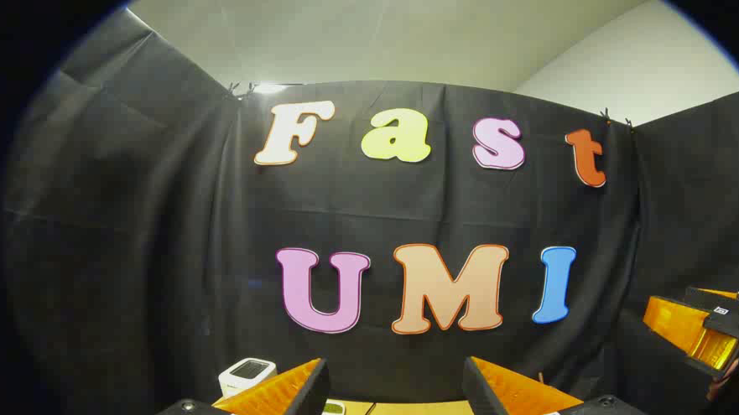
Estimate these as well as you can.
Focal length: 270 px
| farther from camera (the spot at (563,406) vs the spot at (262,246)) | spot at (262,246) |
| the spot at (251,365) z-depth (meters) | 0.64 |
| the spot at (432,327) depth estimate (meters) | 0.70 |
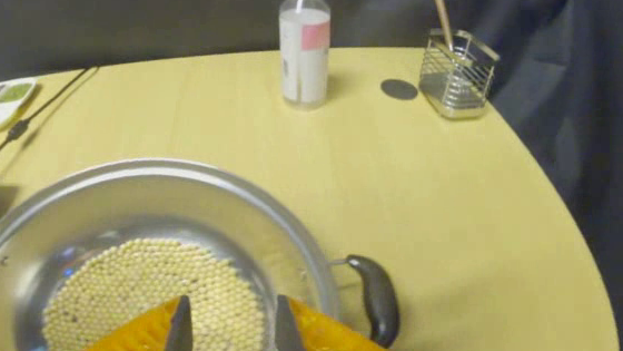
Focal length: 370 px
| farther from camera (the spot at (490,125) vs the pot at (147,289)) | spot at (490,125) |
| the spot at (335,168) z-depth (meters) | 0.39 |
| the spot at (441,334) depth estimate (meters) | 0.26 |
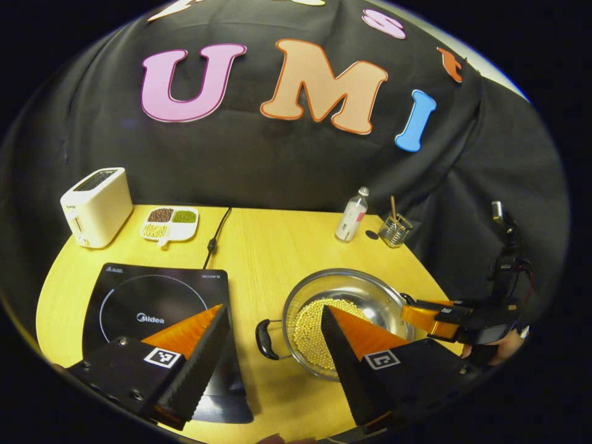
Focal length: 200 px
| farther from camera (the spot at (200,344) vs the worktop at (264,246)) | worktop at (264,246) |
| the spot at (267,280) z-depth (meters) | 0.41 |
| the spot at (405,206) depth estimate (meters) | 0.80 |
